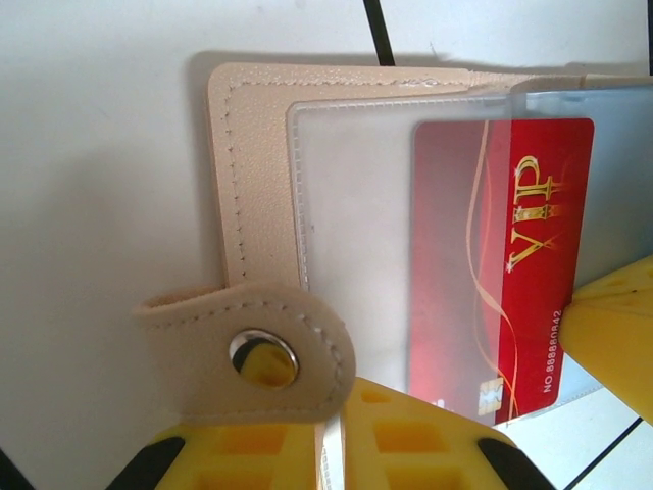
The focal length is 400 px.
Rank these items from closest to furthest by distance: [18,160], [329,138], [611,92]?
1. [18,160]
2. [329,138]
3. [611,92]

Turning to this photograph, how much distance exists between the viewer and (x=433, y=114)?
94mm

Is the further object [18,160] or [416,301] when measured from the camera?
[416,301]

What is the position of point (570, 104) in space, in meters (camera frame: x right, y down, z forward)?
(0.067, -0.039, 0.109)

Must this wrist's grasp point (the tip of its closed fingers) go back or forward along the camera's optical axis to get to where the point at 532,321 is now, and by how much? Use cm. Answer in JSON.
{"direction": "forward", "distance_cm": 1.9}

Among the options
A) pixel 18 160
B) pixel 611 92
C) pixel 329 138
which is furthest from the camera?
pixel 611 92

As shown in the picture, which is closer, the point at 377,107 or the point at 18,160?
the point at 18,160

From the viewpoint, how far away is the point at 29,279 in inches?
2.62

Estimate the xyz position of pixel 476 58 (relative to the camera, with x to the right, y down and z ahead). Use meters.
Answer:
(0.037, -0.046, 0.098)

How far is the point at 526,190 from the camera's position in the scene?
10.3cm

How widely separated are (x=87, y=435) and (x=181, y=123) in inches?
2.40

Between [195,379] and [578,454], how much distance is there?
16.2 cm

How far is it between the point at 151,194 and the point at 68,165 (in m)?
0.013

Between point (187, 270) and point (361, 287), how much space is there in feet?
0.127

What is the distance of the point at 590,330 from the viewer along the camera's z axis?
10.9 cm

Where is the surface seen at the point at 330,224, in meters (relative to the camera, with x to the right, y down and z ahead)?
(0.001, -0.005, 0.085)

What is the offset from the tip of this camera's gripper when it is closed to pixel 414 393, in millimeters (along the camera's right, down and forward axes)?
(22, 3, 10)

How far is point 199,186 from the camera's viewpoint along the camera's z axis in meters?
0.075

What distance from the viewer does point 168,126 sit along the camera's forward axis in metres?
0.071

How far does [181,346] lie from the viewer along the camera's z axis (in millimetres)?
62

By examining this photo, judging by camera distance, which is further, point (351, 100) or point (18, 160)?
point (351, 100)

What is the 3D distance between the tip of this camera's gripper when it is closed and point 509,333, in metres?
0.053

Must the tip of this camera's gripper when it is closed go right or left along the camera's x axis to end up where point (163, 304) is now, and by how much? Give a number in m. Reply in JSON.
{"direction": "left", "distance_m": 0.032}

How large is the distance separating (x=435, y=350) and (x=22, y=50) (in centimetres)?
10.3

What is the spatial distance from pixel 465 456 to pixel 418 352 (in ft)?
0.144

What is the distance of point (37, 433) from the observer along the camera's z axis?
7.2 centimetres

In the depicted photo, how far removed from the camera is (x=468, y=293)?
10.2 cm
